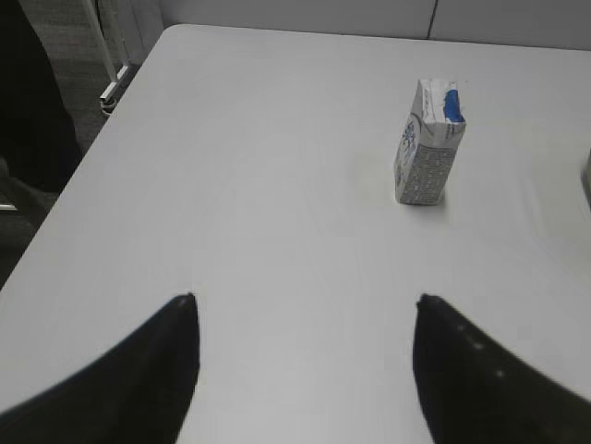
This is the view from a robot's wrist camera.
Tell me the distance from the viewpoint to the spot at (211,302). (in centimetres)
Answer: 38 cm
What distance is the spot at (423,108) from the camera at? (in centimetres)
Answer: 40 cm
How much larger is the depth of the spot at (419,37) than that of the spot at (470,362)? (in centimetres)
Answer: 59 cm
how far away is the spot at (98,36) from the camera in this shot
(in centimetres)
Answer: 153 cm
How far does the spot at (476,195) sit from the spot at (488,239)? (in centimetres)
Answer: 6 cm
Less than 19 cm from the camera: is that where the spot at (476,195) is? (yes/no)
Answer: no
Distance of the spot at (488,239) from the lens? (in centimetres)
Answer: 43 cm
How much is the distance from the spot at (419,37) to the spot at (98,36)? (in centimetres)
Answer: 125 cm
